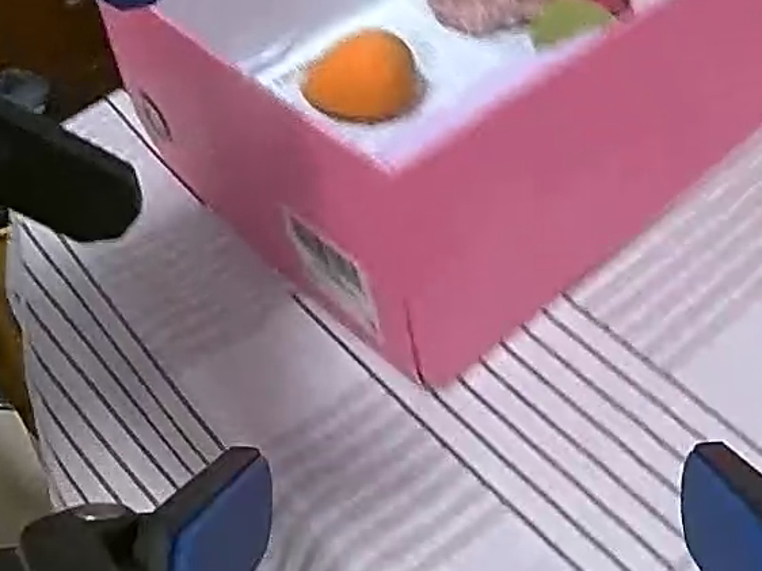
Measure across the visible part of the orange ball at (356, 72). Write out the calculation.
True size ~ 4.2 cm
Edge pixels: (340, 40), (382, 122)
Size in pixels = sqrt((382 - 340)**2 + (122 - 40)**2) = 92 px
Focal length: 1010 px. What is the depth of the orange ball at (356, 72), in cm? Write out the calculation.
Depth = focal length * true size / size in pixels = 1010 * 4.2 / 92 = 46.1 cm
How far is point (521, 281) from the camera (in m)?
0.36
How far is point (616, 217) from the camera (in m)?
0.38
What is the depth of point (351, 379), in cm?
36.5
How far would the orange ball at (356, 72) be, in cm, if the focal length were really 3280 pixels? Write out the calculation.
Depth = focal length * true size / size in pixels = 3280 * 4.2 / 92 = 149.7 cm
